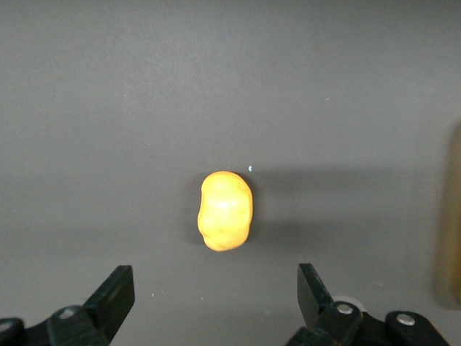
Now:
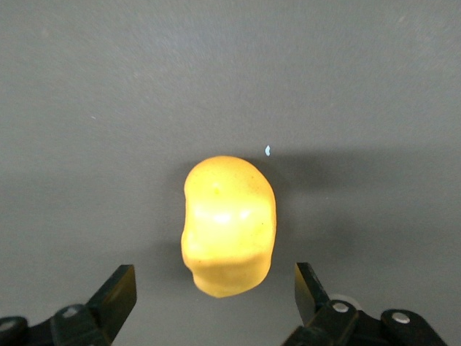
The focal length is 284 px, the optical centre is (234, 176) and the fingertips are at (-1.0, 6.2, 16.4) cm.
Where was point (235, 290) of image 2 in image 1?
[228, 247]
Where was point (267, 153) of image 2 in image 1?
[249, 170]
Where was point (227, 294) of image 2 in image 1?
[223, 249]
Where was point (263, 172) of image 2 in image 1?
[247, 182]
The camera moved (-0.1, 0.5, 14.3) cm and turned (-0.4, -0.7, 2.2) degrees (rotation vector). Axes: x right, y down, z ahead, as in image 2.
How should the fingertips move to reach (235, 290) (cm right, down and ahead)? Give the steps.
In image 1: (228, 247)
Lens distortion: small
Without the rotation = (228, 247) rotated by (0.4, 0.7, -2.2) degrees = (234, 245)
Shift in y = 245 - 290 = -45 px
Pixels from centre = 245 - 176 = 69 px
Depth = (focal length * move down - pixels from centre * move ahead) / shift = (284 * 0.5 - 69 * 14.3) / (-45) = (142 - 986.7) / (-45) = -844.7 / (-45) = 18.8 cm
Right of the camera = (x - centre x) * depth / focal length = (235 - 234) * 18.8 / 284 = 0.1 cm
Down from the camera = (y - centre y) * depth / focal length = (290 - 176) * 18.8 / 284 = 7.5 cm
Offset = (right, down, depth) - fingertips = (0.1, 7.5, 18.8) - (-1.0, 6.2, 16.4) = (1.1, 1.3, 2.4) cm
Between the fingers? no
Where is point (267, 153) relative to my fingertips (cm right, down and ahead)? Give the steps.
In image 1: (249, 170)
Lens distortion: small, but the parallax is too slight for a reliable depth
Estimated depth ~ 20.8 cm
Right of the camera = (x - centre x) * depth / focal length = (267 - 234) * 20.8 / 284 = 2.4 cm
Down from the camera = (y - centre y) * depth / focal length = (153 - 176) * 20.8 / 284 = -1.7 cm
Offset = (right, down, depth) - fingertips = (2.4, -1.7, 20.8) - (-1.0, 6.2, 16.4) = (3.4, -7.9, 4.4) cm
Between the fingers? no
